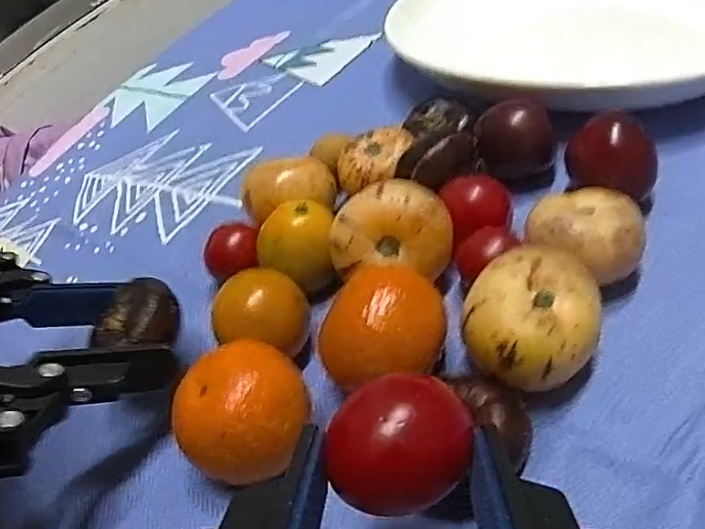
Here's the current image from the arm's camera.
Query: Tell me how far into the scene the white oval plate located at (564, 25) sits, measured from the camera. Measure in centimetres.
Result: Around 35.2 cm
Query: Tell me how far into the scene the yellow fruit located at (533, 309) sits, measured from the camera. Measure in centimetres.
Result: Around 16.3 cm
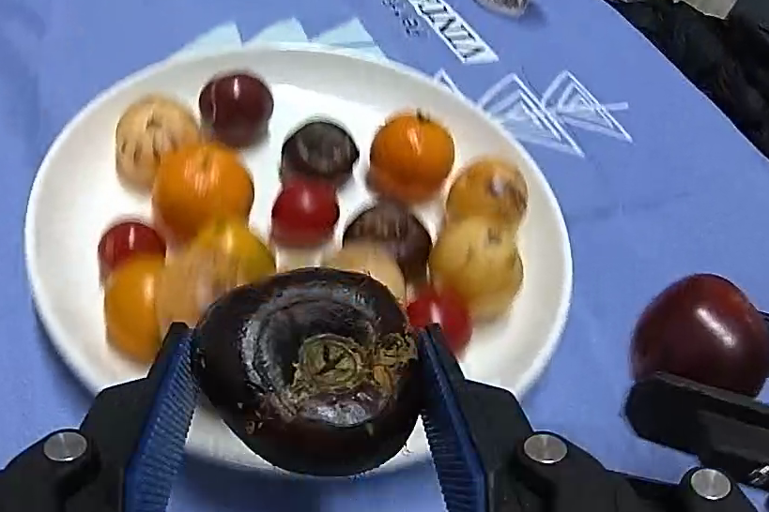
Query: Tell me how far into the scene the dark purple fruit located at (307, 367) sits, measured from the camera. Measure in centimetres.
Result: Around 10.7 cm
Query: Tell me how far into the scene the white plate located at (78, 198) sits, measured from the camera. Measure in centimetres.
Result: Around 26.7 cm
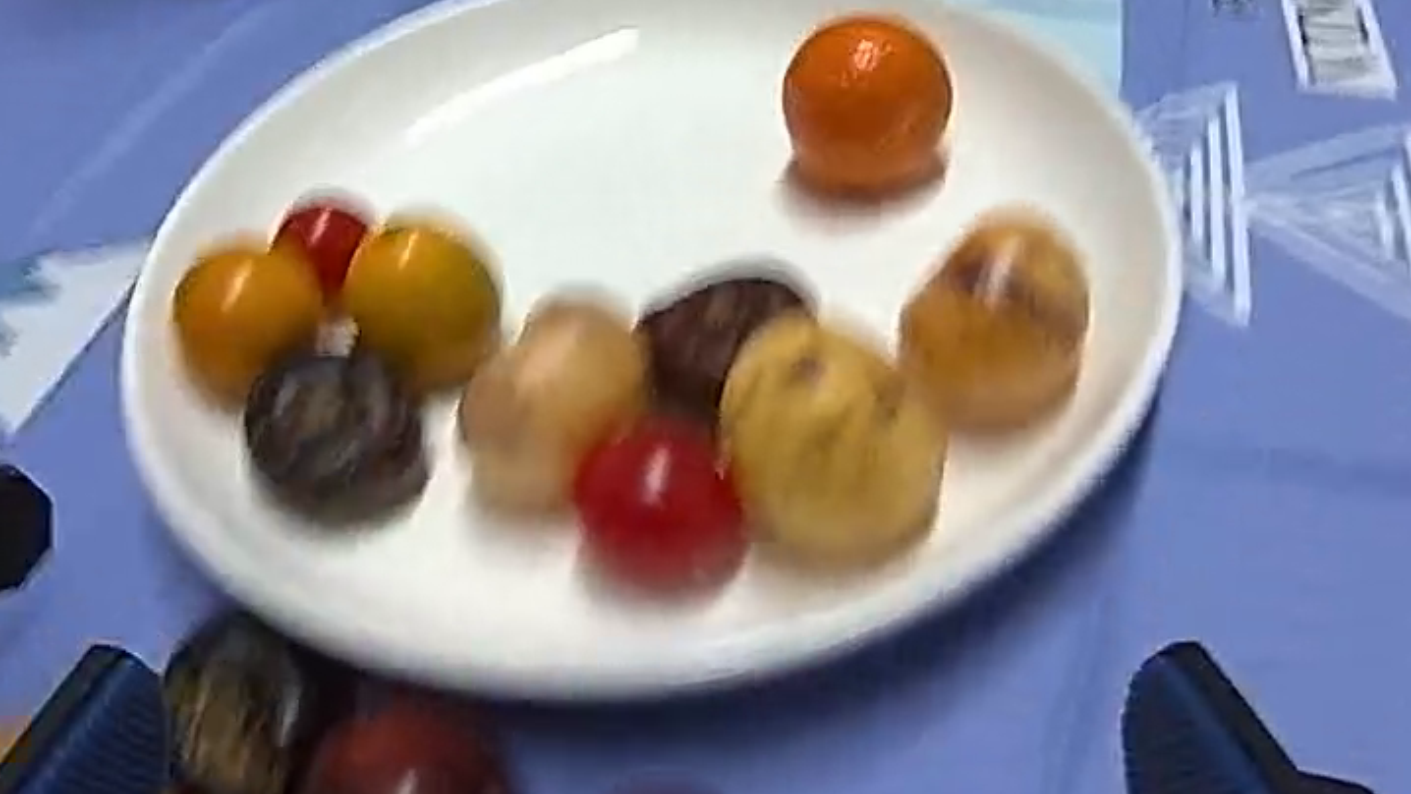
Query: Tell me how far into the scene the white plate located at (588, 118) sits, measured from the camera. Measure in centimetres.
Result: Around 37.0 cm
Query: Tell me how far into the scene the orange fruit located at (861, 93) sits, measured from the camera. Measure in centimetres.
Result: Around 30.4 cm
